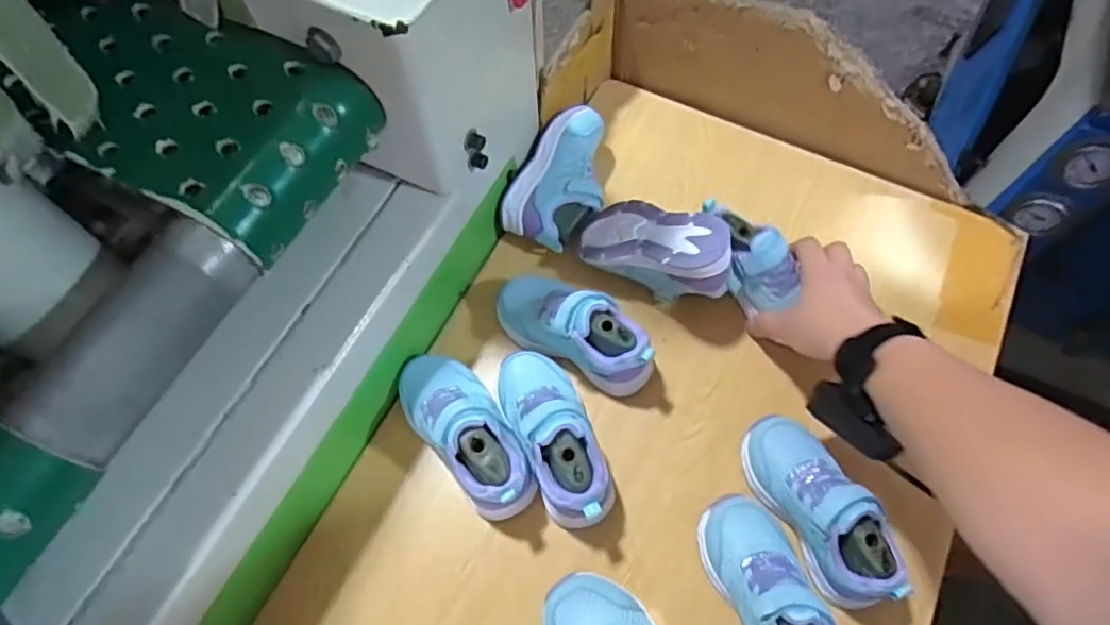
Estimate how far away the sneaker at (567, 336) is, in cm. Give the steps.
Edges: (502, 287), (654, 369)
Physical size across the line of sight ≈ 15.2 cm
Apparent size = √((654 - 502)² + (369 - 287)²) = 173 px
Focal length ≈ 630 px
Depth = focal length × physical size / apparent size = 630 × 15.2 / 173 = 55.4 cm
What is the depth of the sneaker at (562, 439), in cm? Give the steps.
Edges: (517, 351), (595, 524)
Physical size across the line of sight ≈ 15.6 cm
Apparent size = √((595 - 517)² + (524 - 351)²) = 190 px
Depth = focal length × physical size / apparent size = 630 × 15.6 / 190 = 51.7 cm
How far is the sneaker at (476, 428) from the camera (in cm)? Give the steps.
Edges: (409, 360), (526, 508)
Physical size across the line of sight ≈ 15.6 cm
Apparent size = √((526 - 409)² + (508 - 360)²) = 189 px
Depth = focal length × physical size / apparent size = 630 × 15.6 / 189 = 52.0 cm
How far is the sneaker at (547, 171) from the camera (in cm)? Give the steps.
Edges: (600, 114), (526, 238)
Physical size across the line of sight ≈ 14.4 cm
Apparent size = √((600 - 526)² + (238 - 114)²) = 144 px
Depth = focal length × physical size / apparent size = 630 × 14.4 / 144 = 63.0 cm
